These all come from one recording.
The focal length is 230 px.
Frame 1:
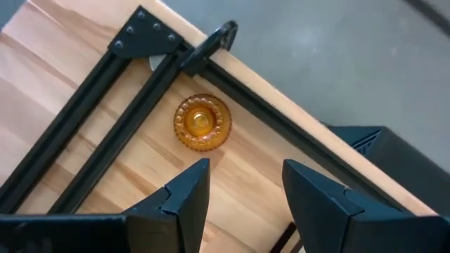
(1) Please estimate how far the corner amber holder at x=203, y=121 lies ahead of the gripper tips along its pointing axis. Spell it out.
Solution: sixteen centimetres
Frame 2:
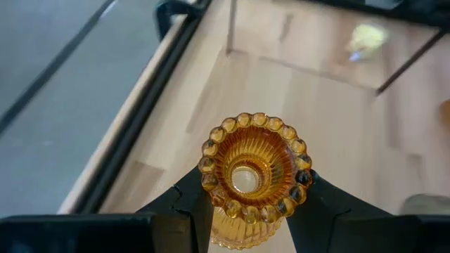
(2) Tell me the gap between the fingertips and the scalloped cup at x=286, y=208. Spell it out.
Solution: four centimetres
